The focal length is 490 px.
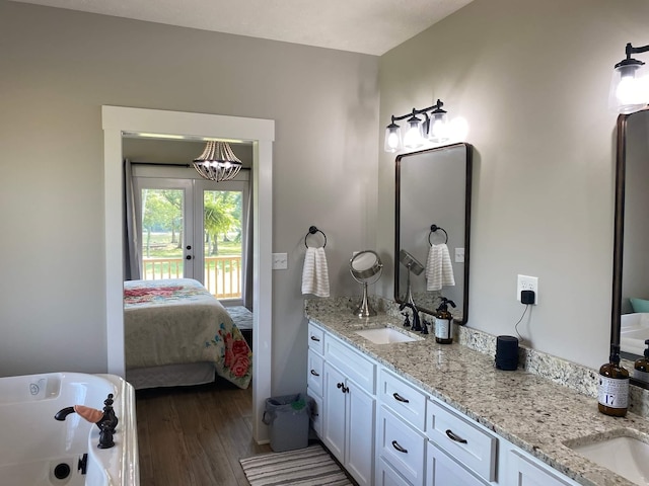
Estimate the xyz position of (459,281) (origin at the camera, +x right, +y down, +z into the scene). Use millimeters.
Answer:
(707, 204, 2564)

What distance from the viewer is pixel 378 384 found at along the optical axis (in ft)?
7.83

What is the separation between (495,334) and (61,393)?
218 cm

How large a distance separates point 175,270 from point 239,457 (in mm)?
4178

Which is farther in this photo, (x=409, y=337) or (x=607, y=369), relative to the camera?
(x=409, y=337)

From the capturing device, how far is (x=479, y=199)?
7.93 feet

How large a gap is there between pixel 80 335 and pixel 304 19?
2188mm

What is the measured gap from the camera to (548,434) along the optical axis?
1500 millimetres

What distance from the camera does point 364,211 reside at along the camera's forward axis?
3391 millimetres

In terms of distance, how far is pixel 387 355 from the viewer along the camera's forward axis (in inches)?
90.9

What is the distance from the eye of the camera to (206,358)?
163 inches

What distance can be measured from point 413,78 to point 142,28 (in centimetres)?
160

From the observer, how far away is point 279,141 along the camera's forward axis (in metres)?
3.15

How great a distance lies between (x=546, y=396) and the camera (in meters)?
1.82

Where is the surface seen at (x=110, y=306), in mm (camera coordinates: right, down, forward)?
(-1229, 363, 2814)

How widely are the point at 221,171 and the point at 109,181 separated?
2930 millimetres

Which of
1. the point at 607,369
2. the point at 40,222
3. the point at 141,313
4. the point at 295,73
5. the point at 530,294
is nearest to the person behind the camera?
the point at 607,369

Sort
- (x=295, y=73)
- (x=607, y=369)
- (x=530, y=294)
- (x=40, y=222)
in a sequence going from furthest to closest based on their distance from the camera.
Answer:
(x=295, y=73) → (x=40, y=222) → (x=530, y=294) → (x=607, y=369)

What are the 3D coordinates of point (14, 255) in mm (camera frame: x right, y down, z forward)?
(-1663, 68, 2637)

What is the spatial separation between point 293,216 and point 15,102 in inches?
65.1

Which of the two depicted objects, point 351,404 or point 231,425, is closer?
point 351,404

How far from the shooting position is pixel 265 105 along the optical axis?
3.11 metres

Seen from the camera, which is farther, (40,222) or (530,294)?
(40,222)
